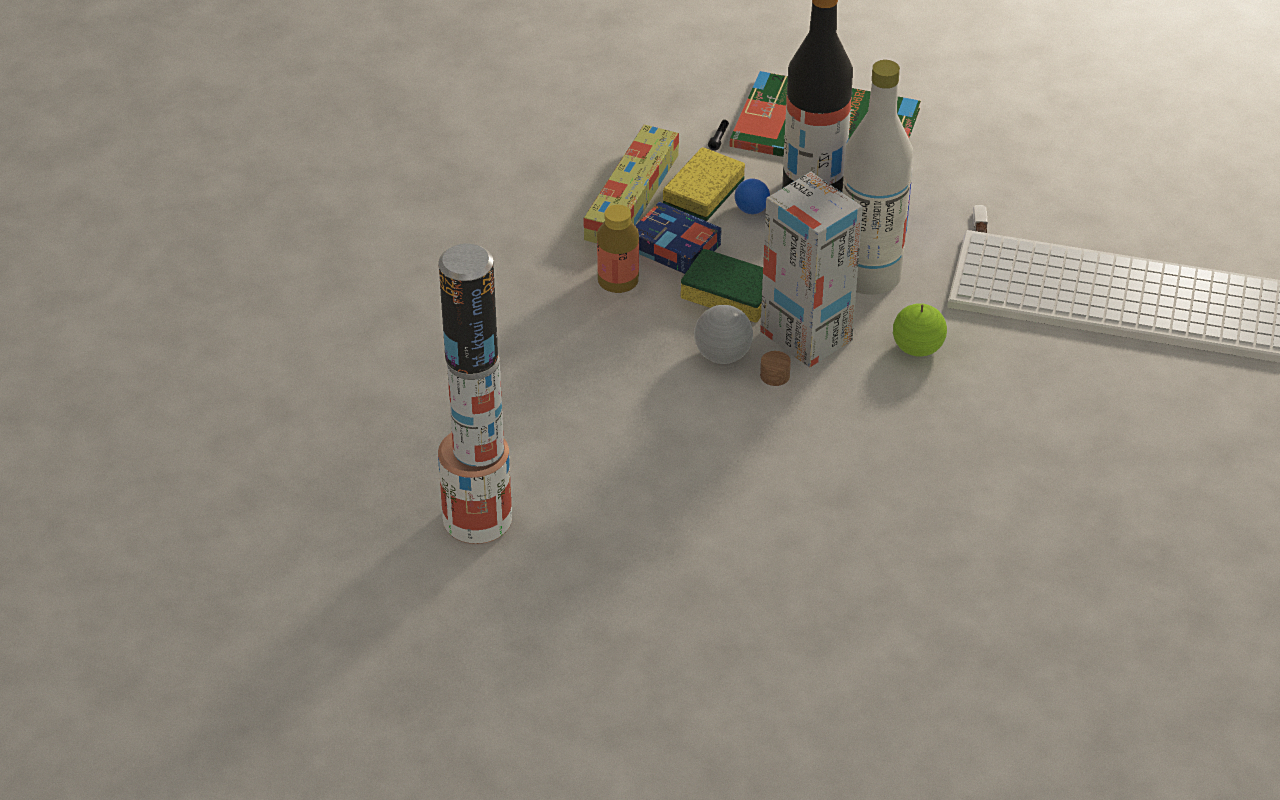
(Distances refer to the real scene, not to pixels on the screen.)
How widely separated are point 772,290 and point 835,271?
0.089 m

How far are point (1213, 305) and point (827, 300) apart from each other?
464mm

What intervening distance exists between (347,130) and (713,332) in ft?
2.045

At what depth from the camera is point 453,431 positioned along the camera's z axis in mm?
2706

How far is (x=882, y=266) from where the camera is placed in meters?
3.052

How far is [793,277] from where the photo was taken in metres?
2.928

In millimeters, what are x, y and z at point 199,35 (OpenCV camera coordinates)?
(-574, -475, 3439)

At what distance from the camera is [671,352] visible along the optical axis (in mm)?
3010

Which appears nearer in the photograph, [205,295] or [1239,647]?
[1239,647]

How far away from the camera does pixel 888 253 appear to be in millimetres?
3041

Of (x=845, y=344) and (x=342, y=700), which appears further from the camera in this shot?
(x=845, y=344)

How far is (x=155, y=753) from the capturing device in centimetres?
260.0

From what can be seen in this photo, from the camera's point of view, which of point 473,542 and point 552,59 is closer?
point 473,542

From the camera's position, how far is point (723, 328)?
295.0 centimetres

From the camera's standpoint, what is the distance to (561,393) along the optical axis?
296.3cm

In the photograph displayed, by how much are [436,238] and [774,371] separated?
0.468 metres

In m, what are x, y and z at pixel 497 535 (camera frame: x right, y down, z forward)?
(-0.151, 0.144, 2.796)
